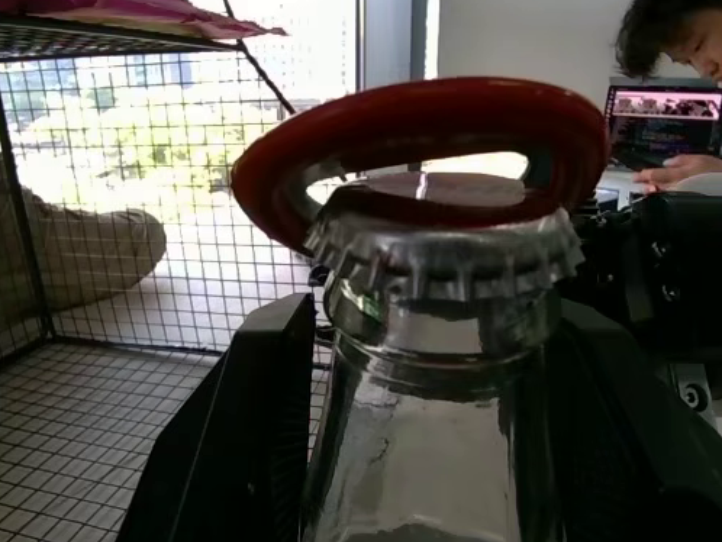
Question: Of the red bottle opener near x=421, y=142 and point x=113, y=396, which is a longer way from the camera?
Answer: Point x=113, y=396.

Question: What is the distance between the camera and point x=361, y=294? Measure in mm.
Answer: 76 millimetres.

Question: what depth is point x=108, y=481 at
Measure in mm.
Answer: 273 millimetres.

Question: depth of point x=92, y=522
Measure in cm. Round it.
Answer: 25 centimetres.

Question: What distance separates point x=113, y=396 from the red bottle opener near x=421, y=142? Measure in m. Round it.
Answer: 0.34 metres.

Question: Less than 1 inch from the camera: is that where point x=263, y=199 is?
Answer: No.

